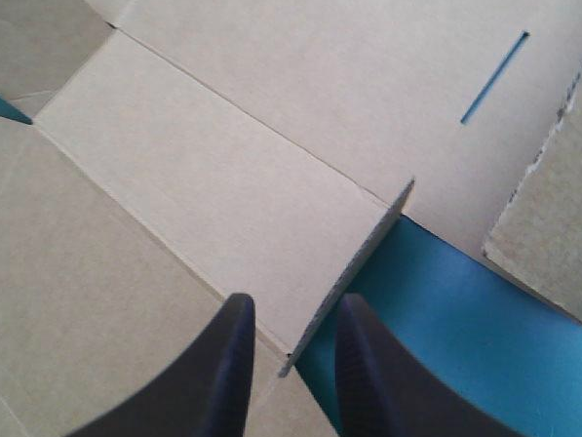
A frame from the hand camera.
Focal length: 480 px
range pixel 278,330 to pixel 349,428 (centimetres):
18
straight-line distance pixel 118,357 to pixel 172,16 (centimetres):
25
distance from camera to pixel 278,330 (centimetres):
29
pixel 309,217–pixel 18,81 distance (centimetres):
25
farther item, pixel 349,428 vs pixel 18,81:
pixel 18,81
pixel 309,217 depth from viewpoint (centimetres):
29
